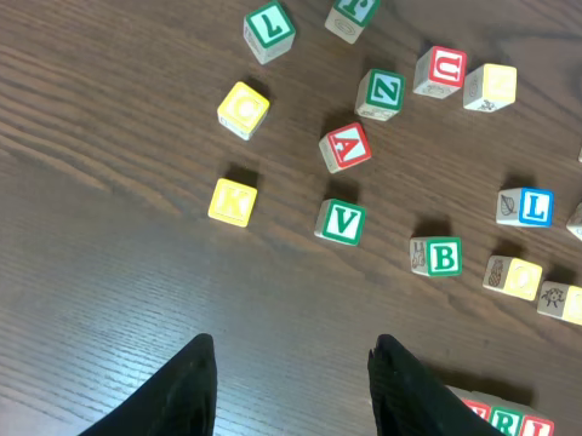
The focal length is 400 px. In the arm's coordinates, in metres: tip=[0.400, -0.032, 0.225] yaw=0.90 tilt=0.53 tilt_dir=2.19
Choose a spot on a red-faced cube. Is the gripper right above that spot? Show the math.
Red-faced cube: at (344, 149)
Where the gripper would land: (243, 272)
Gap right in the image ≈ 0.075 m
Gap up in the image ≈ 0.098 m
Image right, in the arm's axes = (cos(yaw), sin(yaw)) = (cos(0.90), sin(0.90)) = (0.622, 0.783)
Image up, in the arm's axes = (-sin(yaw), cos(yaw)) = (-0.783, 0.622)
Move = gap right × image right + gap up × image up = 0.075 × (0.622, 0.783) + 0.098 × (-0.783, 0.622) = (-0.030, 0.120) m
Goal = tip + move = (0.400, -0.032) + (-0.030, 0.120) = (0.370, 0.088) m
Length of the move = √((-0.030)² + 0.120²) = 0.124 m
Lined up (within 0.02 m)? 0.124 ≥ 0.02, so no
